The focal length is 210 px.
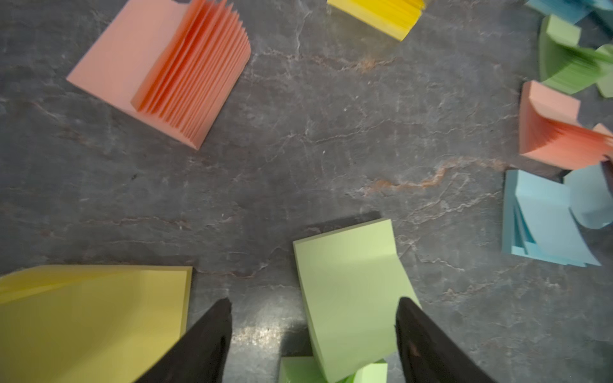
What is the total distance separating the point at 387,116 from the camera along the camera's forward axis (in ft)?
0.61

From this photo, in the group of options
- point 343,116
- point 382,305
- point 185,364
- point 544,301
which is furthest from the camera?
point 544,301

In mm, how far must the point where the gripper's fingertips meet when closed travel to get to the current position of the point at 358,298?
59

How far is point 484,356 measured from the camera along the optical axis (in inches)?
7.39

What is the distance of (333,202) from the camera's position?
0.544 feet

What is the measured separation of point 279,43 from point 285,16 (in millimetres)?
23

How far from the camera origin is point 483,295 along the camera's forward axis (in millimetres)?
194

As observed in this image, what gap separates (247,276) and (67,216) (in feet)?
0.35

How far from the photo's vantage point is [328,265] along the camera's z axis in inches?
5.76

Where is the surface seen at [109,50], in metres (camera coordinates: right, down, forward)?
(-0.121, -0.078, 0.130)

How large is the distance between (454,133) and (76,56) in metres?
0.29

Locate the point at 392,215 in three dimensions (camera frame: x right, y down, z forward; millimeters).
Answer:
(69, 21, 178)

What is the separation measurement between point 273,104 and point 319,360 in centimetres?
16.1

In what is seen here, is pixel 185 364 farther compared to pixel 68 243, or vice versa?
pixel 68 243

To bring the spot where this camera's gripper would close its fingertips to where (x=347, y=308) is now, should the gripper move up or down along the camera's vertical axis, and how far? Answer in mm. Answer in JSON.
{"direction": "down", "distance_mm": 21}

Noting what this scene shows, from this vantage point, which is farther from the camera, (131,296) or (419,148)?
(419,148)

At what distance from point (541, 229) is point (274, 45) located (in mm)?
273

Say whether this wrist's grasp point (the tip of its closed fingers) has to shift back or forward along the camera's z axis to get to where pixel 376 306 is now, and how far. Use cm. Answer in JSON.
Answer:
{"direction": "forward", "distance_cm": 4.7}

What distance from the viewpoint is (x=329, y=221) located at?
0.16m

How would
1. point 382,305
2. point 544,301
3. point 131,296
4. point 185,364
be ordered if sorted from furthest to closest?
point 544,301
point 382,305
point 131,296
point 185,364

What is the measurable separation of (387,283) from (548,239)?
16.0cm

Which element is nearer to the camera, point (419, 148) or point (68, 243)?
point (68, 243)

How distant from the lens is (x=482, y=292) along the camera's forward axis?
194 mm

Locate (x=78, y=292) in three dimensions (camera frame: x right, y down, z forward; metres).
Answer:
(-0.107, 0.045, 0.100)

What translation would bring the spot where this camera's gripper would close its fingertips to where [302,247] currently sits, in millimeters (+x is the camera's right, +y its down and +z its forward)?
(-5, -13, 51)

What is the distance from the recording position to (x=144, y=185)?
134 millimetres

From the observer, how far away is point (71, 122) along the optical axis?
0.421ft
